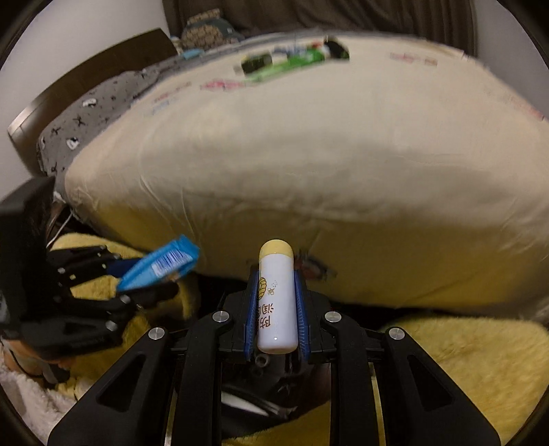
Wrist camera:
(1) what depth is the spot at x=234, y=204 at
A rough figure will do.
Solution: 18 cm
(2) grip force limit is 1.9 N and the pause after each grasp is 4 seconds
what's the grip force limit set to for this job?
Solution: the grip force limit is 1.9 N.
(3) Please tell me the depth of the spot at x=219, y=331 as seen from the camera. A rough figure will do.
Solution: 7 cm
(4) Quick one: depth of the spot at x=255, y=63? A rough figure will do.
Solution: 27 cm
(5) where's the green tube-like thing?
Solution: it's on top of the cream bed.
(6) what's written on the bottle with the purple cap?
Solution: the bottle's cap is gold, not purple, and the writing on it is too blurry to read.
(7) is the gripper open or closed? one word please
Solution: closed
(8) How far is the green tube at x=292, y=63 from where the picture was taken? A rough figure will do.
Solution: 25 cm
